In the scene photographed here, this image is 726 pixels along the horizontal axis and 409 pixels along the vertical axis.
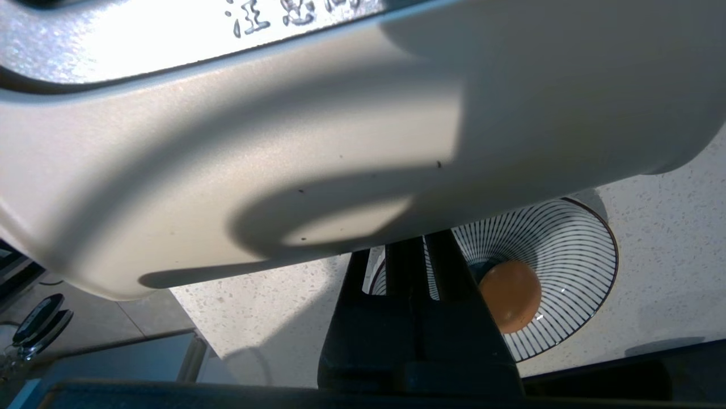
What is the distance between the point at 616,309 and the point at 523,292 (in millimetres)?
151

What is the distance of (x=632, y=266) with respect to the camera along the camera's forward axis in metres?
0.308

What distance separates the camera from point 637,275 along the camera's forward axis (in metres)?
0.314

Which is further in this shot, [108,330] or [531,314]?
[108,330]

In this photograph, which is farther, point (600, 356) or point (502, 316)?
point (600, 356)

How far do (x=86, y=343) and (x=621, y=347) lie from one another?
5.849 feet

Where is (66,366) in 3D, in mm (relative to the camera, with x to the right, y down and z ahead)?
(-1181, 616, 1452)

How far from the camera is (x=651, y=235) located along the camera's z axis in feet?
0.949

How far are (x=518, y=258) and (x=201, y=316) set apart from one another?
25.5 cm

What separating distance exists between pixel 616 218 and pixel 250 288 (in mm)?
285

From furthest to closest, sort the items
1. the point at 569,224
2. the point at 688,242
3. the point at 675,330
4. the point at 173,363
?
the point at 173,363 → the point at 675,330 → the point at 688,242 → the point at 569,224

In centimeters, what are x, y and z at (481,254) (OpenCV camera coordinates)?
(8.4, 3.2, 26.6)

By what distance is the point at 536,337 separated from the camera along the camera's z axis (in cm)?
30.7

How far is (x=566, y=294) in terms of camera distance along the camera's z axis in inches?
11.52

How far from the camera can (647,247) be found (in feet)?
0.972

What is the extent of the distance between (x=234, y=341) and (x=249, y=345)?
14 mm

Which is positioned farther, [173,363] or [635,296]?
[173,363]

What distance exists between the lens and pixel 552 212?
25.0 cm

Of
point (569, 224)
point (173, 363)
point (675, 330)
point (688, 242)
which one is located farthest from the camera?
point (173, 363)

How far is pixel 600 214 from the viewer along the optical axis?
0.899ft

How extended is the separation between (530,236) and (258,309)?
218 mm

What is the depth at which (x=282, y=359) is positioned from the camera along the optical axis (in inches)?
13.34

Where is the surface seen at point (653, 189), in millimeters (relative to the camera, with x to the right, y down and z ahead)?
(208, -15, 264)
